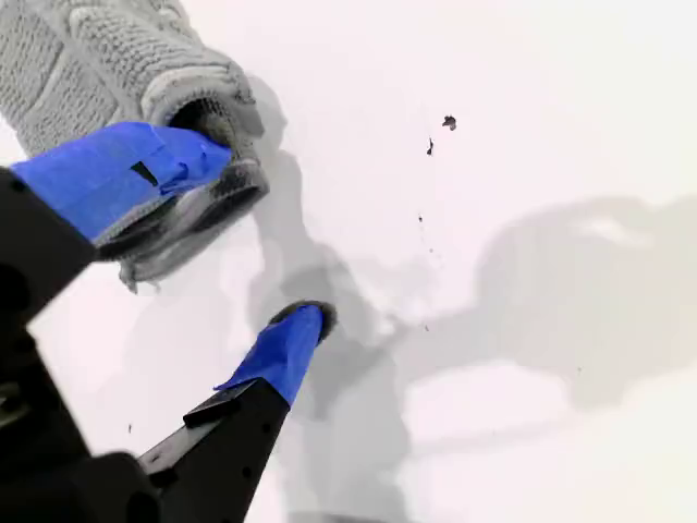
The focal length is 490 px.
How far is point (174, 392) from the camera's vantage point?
0.658ft

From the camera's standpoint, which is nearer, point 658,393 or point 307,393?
point 658,393

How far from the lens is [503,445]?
154mm

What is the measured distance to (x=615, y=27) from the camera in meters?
0.113

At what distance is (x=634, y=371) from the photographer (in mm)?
134

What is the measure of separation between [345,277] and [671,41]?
0.350ft

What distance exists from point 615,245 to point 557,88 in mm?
42

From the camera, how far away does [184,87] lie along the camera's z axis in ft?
0.426

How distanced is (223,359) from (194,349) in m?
0.014

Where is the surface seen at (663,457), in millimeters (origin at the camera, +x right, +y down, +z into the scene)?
(85, 54, 135)

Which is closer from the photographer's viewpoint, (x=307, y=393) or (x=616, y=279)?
(x=616, y=279)

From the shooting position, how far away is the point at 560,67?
12.1 centimetres

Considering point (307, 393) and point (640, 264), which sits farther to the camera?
point (307, 393)

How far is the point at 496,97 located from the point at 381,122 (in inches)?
1.32

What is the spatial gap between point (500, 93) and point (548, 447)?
103 mm

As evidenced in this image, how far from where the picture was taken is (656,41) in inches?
4.32

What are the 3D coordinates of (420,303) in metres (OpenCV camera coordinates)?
(0.022, 0.014, 0.156)

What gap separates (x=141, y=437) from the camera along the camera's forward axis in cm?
21.1

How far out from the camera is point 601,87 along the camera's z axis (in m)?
0.118

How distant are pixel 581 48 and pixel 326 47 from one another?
71mm

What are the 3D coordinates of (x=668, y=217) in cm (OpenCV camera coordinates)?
(7.6, -1.0, 11.9)
